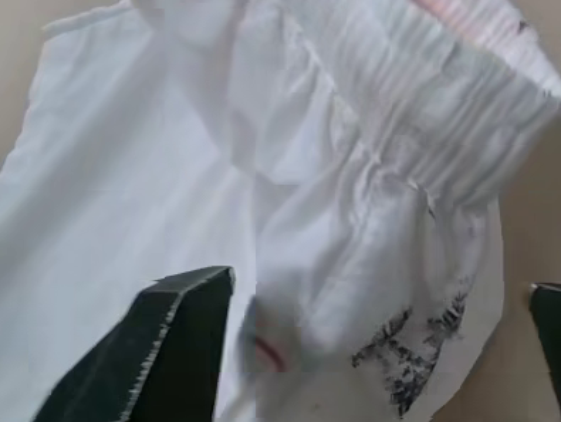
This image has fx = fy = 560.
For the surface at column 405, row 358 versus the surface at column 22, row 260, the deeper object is the surface at column 22, row 260.
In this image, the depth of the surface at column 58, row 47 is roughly 13 in.
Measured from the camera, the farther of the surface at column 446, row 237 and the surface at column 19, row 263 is the surface at column 19, row 263.
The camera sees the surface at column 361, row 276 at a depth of 3 in.
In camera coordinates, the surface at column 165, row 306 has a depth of 3 in.
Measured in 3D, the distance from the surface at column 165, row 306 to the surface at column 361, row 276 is 1 in.
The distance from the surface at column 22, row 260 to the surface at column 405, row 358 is 8 in.
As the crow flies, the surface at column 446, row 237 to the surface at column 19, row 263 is 9 in.
